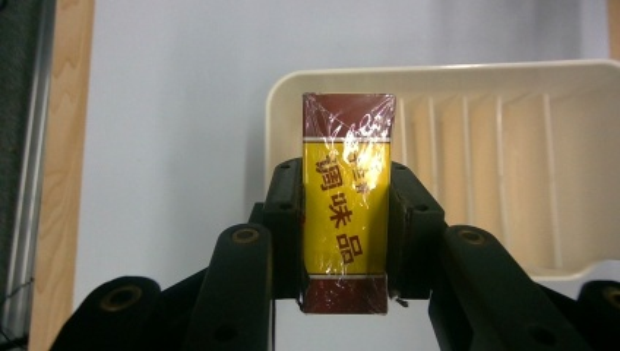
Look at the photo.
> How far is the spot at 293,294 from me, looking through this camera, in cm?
8.4 centimeters.
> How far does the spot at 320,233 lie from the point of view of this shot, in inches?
3.6 inches.
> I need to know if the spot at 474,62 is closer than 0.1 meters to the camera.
No.
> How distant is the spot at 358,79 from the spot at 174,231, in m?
0.224 meters.
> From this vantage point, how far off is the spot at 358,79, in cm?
21.3 centimeters.
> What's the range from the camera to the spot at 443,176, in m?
0.280 meters.
